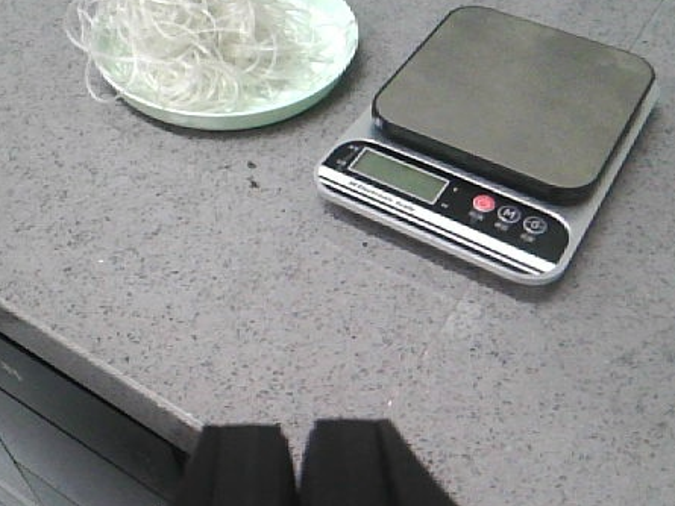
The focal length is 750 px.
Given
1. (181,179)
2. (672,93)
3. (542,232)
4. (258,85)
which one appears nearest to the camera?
(542,232)

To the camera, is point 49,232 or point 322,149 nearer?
point 49,232

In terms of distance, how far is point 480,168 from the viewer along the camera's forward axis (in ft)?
1.403

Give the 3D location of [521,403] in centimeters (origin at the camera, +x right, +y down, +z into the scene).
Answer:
(8.7, 7.2, 36.1)

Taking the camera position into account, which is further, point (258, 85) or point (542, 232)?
point (258, 85)

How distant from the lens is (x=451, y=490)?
0.330 metres

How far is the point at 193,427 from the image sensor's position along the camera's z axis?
34.4 centimetres

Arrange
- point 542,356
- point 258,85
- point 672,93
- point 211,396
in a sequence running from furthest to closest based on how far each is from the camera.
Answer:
point 672,93
point 258,85
point 542,356
point 211,396

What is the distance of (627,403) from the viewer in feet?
1.197

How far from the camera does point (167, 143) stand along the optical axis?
1.549 feet

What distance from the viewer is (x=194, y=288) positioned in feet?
1.297

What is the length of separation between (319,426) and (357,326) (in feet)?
0.906

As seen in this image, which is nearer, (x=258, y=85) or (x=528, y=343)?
(x=528, y=343)

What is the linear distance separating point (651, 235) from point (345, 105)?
0.669 ft

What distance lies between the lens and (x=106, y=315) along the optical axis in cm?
38.1

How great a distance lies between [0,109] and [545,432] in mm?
388

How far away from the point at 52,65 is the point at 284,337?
11.19 inches

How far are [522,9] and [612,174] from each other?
204 millimetres

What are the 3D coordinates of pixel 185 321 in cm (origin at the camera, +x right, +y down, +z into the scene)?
(-7.8, 3.6, 38.1)

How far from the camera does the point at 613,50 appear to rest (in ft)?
1.615

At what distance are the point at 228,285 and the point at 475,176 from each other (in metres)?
0.152

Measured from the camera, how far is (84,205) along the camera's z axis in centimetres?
43.3

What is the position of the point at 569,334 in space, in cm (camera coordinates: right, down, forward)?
(11.7, 4.1, 39.0)
